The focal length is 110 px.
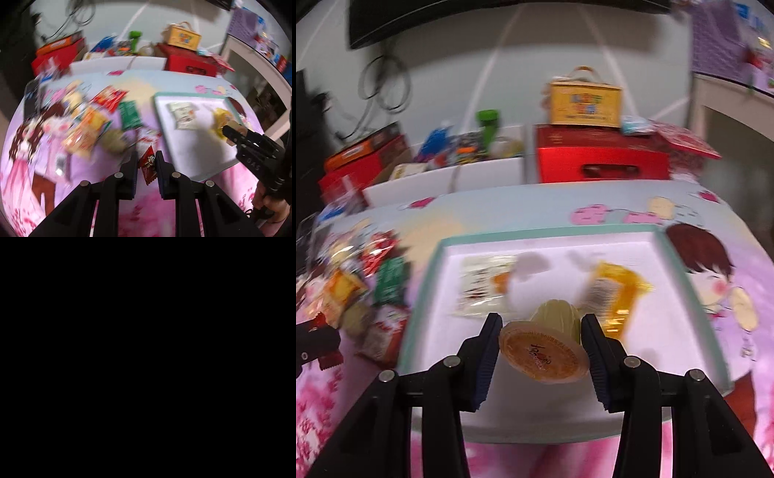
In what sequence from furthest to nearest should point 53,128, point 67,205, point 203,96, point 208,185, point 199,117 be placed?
point 203,96 → point 199,117 → point 53,128 → point 208,185 → point 67,205

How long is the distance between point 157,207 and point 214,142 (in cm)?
20.9

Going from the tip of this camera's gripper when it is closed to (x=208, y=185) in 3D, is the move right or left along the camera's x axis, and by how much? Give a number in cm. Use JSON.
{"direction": "right", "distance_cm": 4.6}

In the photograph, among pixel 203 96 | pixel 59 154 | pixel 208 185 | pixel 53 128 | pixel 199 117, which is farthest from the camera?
pixel 203 96

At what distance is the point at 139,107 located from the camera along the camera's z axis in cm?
28.6

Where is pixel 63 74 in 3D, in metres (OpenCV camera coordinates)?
(-0.449, -0.284, 0.448)

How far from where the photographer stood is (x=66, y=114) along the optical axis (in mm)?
219

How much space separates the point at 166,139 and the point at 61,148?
0.210m

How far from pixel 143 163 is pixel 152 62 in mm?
434

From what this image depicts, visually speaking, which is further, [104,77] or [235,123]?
[104,77]

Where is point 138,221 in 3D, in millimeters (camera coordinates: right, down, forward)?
(-13, 168, 142)

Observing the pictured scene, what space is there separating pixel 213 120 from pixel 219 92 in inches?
7.72

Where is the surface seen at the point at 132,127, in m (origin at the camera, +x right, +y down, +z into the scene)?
(-0.028, 0.005, 0.231)

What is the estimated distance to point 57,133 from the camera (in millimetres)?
203

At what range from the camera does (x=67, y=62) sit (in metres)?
0.402

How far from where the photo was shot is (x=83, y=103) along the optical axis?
0.244 m

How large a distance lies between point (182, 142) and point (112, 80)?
281mm

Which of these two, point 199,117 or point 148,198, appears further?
point 199,117

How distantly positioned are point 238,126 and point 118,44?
2.203 feet

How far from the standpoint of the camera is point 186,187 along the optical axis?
0.063 m

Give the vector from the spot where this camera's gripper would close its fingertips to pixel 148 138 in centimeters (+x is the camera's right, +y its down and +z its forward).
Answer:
(0.6, -1.1, 8.2)

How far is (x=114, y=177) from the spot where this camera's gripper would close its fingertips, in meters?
0.062

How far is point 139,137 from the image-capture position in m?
0.209

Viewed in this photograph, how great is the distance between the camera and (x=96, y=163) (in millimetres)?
195

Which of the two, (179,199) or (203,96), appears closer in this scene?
(179,199)

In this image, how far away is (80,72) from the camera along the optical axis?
0.376m

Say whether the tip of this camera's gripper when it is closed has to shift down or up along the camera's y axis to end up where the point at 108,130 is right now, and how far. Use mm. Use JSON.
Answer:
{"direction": "up", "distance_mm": 25}
